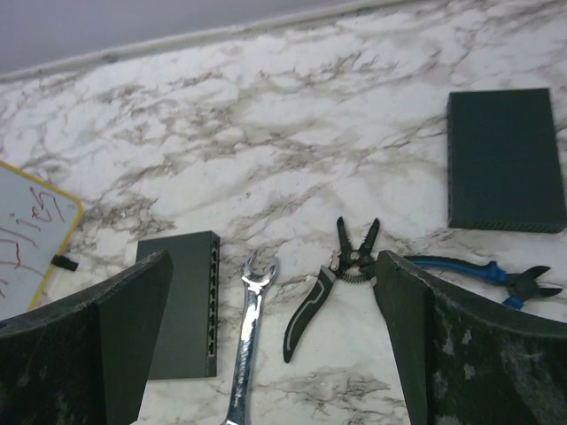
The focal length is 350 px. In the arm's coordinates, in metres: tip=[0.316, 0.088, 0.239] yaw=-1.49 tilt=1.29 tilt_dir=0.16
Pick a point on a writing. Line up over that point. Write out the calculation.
Writing: pixel (34, 213)
Where the gripper would land: (341, 320)
Offset right in the picture ≈ -0.364 m
Offset up in the picture ≈ 0.133 m
Picture right, in the arm's axes = (cos(yaw), sin(yaw)) = (cos(-1.49), sin(-1.49)) = (0.081, -0.997)
Picture up, in the arm's axes = (-sin(yaw), cos(yaw)) = (0.997, 0.081)
Move = offset right × picture right + offset up × picture up = -0.364 × (0.081, -0.997) + 0.133 × (0.997, 0.081) = (0.103, 0.374) m
New position = tip + move = (0.316, 0.088) + (0.103, 0.374) = (0.419, 0.462) m
Length of the move = √(0.103² + 0.374²) = 0.388 m
Already lined up (within 0.02 m)? 0.388 ≥ 0.02, so no
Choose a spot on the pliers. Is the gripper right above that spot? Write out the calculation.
Pliers: pixel (321, 290)
Where the gripper would land: (341, 320)
Offset right in the picture ≈ -0.018 m
Offset up in the picture ≈ 0.030 m
Picture right, in the arm's axes = (cos(yaw), sin(yaw)) = (cos(-1.49), sin(-1.49)) = (0.081, -0.997)
Picture up, in the arm's axes = (-sin(yaw), cos(yaw)) = (0.997, 0.081)
Move = offset right × picture right + offset up × picture up = -0.018 × (0.081, -0.997) + 0.030 × (0.997, 0.081) = (0.028, 0.020) m
New position = tip + move = (0.316, 0.088) + (0.028, 0.020) = (0.344, 0.108) m
Length of the move = √(0.028² + 0.020²) = 0.034 m
Lined up (within 0.02 m)? 0.034 ≥ 0.02, so no
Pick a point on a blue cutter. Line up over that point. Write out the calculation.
Blue cutter: pixel (483, 270)
Where the gripper would land: (341, 320)
Offset right in the picture ≈ 0.136 m
Offset up in the picture ≈ 0.037 m
Picture right, in the arm's axes = (cos(yaw), sin(yaw)) = (cos(-1.49), sin(-1.49)) = (0.081, -0.997)
Picture up, in the arm's axes = (-sin(yaw), cos(yaw)) = (0.997, 0.081)
Move = offset right × picture right + offset up × picture up = 0.136 × (0.081, -0.997) + 0.037 × (0.997, 0.081) = (0.048, -0.133) m
New position = tip + move = (0.316, 0.088) + (0.048, -0.133) = (0.364, -0.045) m
Length of the move = √(0.048² + (-0.133)²) = 0.141 m
Already lined up (within 0.02 m)? 0.141 ≥ 0.02, so no
